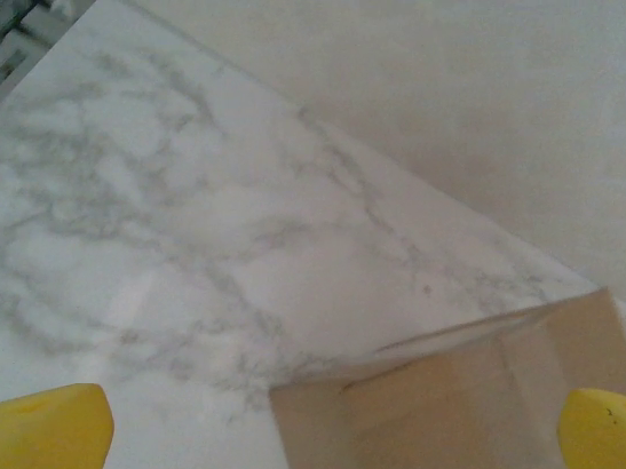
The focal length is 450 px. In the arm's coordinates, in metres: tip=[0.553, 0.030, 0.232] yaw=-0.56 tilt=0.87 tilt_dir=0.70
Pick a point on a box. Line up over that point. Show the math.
Box: at (421, 444)
Spot straight below the gripper: (222, 406)
Offset right in the picture ≈ 0.050 m
Offset up in the picture ≈ -0.011 m
Picture right, in the arm's axes = (cos(yaw), sin(yaw)) = (cos(-0.56), sin(-0.56)) = (0.847, -0.531)
Picture up, in the arm's axes = (-sin(yaw), cos(yaw)) = (0.531, 0.847)
Move = offset right × picture right + offset up × picture up = 0.050 × (0.847, -0.531) + (-0.011) × (0.531, 0.847) = (0.037, -0.036) m
New position = tip + move = (0.553, 0.030) + (0.037, -0.036) = (0.590, -0.006) m
Distance to move = √(0.037² + (-0.036)²) = 0.052 m
Already lined up (within 0.02 m)? 0.052 ≥ 0.02, so no
